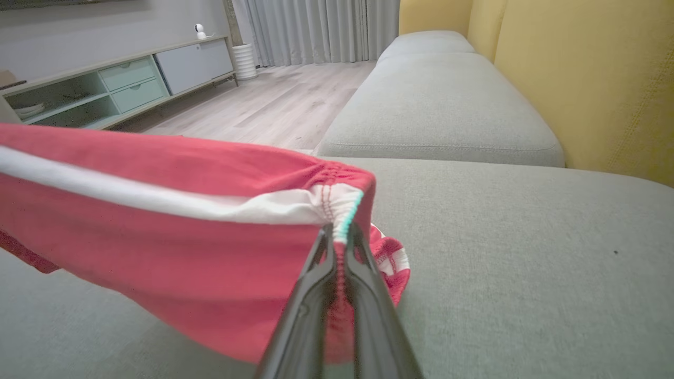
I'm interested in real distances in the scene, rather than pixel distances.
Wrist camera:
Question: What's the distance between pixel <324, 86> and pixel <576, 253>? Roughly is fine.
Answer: 261 cm

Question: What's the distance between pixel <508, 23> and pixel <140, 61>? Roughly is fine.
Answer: 235 cm

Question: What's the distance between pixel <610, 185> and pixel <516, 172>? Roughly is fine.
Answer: 12 cm

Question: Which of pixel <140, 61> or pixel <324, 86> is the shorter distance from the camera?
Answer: pixel <140, 61>

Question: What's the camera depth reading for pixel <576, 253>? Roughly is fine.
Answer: 25 cm

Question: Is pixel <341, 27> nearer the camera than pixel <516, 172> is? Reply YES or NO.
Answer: NO

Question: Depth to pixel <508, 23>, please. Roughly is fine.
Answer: 109 cm

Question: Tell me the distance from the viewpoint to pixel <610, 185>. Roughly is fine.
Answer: 35 cm

